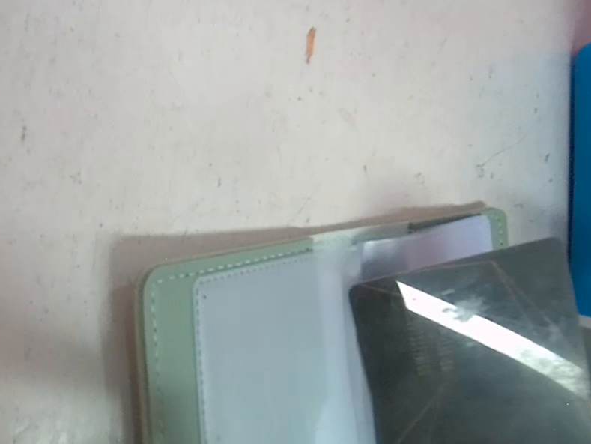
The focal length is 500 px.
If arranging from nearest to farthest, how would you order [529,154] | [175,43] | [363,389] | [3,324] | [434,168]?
[3,324] → [175,43] → [363,389] → [434,168] → [529,154]

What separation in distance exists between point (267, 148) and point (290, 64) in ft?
0.076

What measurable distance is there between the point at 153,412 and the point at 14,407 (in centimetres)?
2.8

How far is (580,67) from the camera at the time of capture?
10.74 inches

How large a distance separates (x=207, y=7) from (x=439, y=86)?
0.099 metres

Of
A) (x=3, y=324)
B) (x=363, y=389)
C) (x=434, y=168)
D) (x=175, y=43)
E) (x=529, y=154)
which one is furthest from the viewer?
(x=529, y=154)

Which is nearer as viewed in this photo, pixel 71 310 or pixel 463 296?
pixel 71 310

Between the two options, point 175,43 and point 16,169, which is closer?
point 16,169

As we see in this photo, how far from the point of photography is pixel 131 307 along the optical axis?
10.5 centimetres

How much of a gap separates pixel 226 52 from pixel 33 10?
0.049 meters

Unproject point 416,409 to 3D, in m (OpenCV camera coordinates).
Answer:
(0.031, 0.049, 0.156)

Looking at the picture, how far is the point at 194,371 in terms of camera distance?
4.19 inches

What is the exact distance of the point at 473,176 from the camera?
210 millimetres

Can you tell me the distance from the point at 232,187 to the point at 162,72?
3.1 centimetres

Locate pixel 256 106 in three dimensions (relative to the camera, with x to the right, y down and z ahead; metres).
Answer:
(-0.011, -0.028, 0.133)

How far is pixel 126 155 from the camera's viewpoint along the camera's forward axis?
10.5cm

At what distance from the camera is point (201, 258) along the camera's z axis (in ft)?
0.357

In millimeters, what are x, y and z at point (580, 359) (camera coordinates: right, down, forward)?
(78, 38, 175)

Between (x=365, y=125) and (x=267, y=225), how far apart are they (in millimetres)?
49

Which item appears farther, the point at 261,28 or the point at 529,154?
the point at 529,154

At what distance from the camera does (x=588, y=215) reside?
10.42 inches

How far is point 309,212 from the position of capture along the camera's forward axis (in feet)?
0.483

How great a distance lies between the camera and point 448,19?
0.199 metres
